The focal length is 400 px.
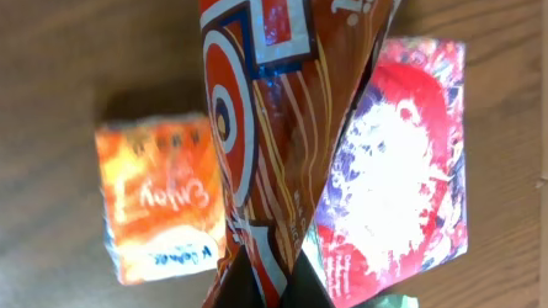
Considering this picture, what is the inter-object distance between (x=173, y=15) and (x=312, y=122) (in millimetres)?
148

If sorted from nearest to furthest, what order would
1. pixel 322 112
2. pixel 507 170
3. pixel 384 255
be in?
pixel 322 112 → pixel 384 255 → pixel 507 170

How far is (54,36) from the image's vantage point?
0.170 meters

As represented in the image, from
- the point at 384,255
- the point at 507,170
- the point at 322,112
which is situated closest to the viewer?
the point at 322,112

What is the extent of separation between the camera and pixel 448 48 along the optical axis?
19.9 centimetres

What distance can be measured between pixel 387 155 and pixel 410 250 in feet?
0.182

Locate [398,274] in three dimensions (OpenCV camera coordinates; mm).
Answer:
(63, 61, 210)

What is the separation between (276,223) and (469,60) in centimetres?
26.6

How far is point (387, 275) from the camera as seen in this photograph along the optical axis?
0.672 ft

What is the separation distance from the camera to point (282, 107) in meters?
0.067

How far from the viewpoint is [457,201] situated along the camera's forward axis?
0.219 m

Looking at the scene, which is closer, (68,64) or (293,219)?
(293,219)

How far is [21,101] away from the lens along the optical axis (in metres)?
0.170

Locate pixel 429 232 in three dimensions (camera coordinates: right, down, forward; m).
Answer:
(0.080, 0.040, 0.211)

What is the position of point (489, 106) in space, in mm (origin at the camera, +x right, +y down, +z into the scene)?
(161, -36, 300)

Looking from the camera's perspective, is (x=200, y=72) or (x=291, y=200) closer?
(x=291, y=200)

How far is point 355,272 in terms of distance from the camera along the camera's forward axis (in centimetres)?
19.5

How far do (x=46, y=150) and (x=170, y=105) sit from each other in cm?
6.0

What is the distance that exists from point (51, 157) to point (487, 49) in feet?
0.946

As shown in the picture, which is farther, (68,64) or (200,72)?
(200,72)

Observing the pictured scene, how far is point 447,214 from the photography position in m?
0.216

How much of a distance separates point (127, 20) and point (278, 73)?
0.142 meters

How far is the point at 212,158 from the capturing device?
0.590 ft
